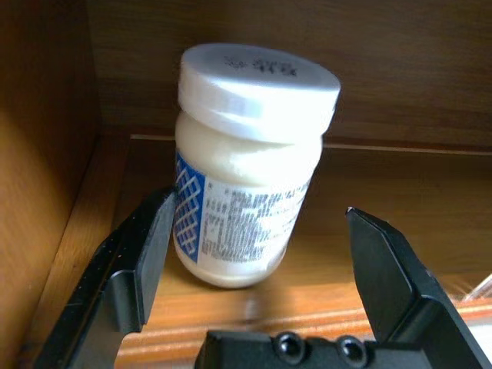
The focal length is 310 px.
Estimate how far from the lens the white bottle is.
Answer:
The depth is 8.6cm.
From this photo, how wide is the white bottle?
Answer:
Around 5.0cm, I'd say.
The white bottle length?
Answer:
Approximately 9.8cm.
